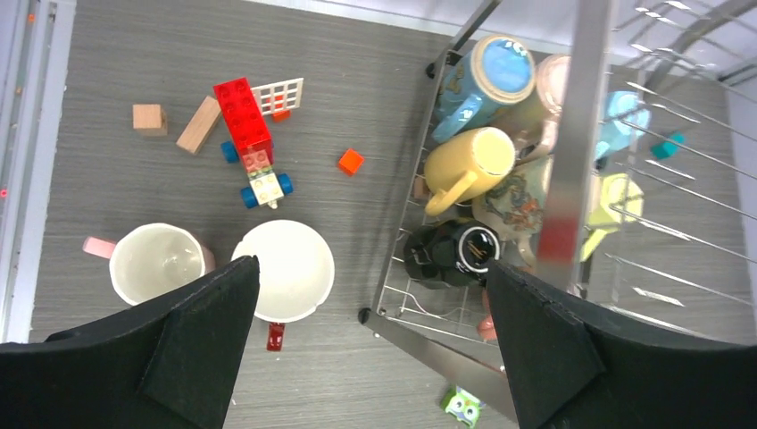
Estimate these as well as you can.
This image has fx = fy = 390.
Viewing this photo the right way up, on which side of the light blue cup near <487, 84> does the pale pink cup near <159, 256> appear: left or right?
Left
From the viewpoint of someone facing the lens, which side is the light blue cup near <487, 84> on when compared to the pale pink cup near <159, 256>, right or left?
Left
